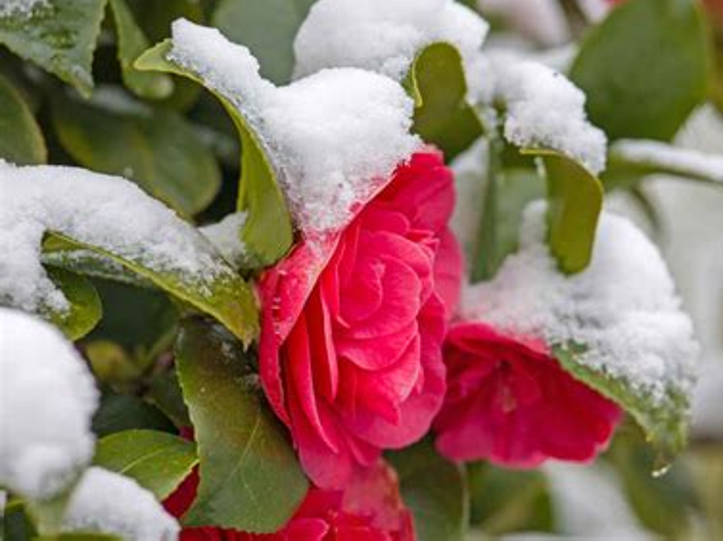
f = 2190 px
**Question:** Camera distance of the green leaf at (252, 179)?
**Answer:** 50.7 cm

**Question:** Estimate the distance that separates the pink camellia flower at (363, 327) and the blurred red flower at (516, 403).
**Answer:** 8.1 cm

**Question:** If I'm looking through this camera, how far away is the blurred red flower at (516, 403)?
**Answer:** 56.1 cm

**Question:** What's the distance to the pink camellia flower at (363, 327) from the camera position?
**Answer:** 49.3 cm

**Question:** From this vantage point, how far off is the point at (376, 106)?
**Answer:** 49.3 cm

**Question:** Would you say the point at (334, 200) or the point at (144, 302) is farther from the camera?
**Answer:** the point at (144, 302)

